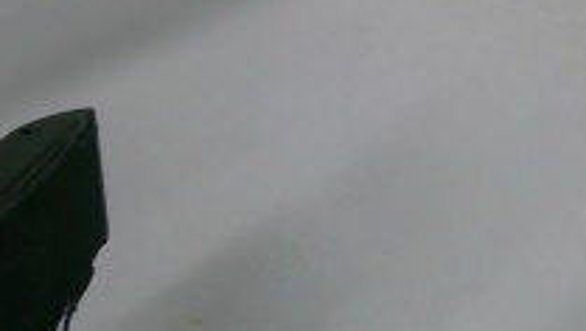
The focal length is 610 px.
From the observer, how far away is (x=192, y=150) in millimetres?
160

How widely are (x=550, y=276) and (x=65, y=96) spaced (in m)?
0.133

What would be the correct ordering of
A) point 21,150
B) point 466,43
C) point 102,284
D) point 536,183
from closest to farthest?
point 21,150 → point 102,284 → point 536,183 → point 466,43

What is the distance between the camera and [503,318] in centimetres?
14.6

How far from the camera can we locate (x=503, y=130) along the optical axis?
172 millimetres

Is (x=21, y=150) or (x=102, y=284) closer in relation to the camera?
(x=21, y=150)

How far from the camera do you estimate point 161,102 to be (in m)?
0.166

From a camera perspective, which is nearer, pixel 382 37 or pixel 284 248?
pixel 284 248

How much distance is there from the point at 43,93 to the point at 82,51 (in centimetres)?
1.7

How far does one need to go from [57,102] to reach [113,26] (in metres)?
0.029

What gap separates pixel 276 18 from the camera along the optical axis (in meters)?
0.184

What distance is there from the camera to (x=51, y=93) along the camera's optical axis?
0.540ft

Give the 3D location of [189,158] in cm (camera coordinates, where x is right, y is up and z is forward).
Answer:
(-2.7, 0.2, 15.9)

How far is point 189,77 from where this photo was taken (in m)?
0.171

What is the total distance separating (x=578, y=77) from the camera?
0.184 m

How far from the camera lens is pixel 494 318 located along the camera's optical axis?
146 mm

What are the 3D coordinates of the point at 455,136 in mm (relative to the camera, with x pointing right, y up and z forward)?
(45, 8, 169)

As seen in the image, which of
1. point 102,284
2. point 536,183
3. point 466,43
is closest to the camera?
point 102,284

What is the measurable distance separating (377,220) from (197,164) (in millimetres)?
48

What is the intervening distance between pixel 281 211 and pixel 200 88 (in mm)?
43

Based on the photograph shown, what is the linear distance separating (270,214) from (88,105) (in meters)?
0.058

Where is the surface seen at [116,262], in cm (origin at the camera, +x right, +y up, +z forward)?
(-4.1, -2.2, 14.4)
